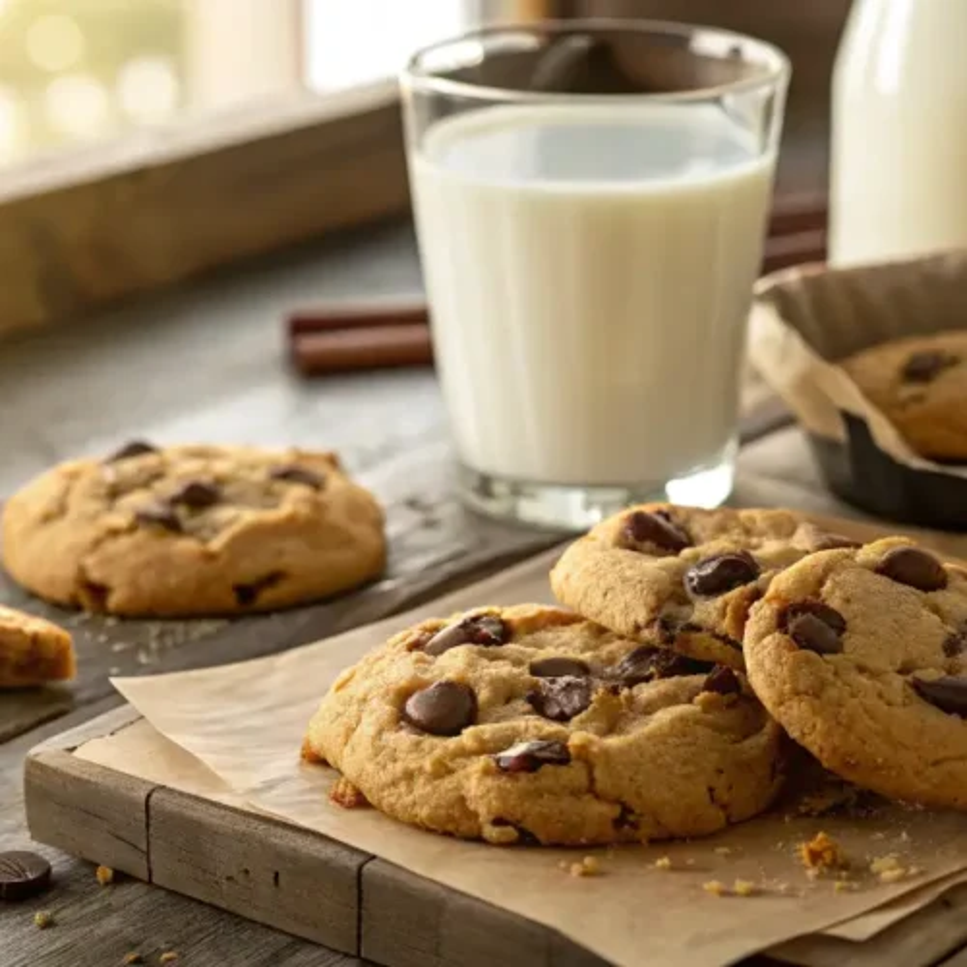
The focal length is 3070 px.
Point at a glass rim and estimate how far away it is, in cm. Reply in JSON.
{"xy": [590, 26], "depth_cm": 71.1}
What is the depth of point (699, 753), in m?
0.51
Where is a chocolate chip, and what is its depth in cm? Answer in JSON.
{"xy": [654, 666], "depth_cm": 53.5}
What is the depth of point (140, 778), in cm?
53.3
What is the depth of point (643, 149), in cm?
66.5
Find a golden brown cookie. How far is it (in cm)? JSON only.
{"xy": [548, 733], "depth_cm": 51.3}
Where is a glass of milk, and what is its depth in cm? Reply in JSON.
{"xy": [592, 256], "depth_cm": 65.8}
